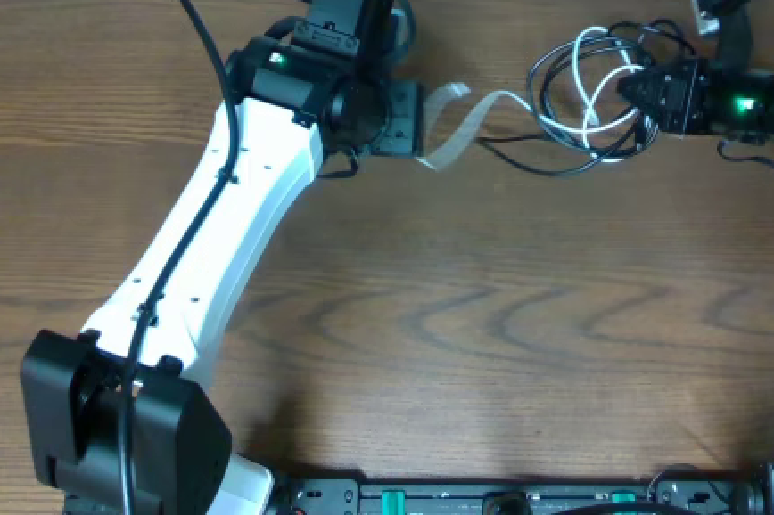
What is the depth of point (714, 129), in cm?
70.7
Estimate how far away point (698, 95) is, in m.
0.689
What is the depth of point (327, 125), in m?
0.534
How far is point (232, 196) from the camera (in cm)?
47.5
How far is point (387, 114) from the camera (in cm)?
69.4
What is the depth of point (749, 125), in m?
0.674
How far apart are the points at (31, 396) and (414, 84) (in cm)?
38.7
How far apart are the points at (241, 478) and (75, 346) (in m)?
0.252
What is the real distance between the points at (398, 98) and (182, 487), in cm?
36.9
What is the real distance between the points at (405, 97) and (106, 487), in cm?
38.1
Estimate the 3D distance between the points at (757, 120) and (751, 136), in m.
0.016
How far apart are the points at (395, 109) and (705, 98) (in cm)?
26.6
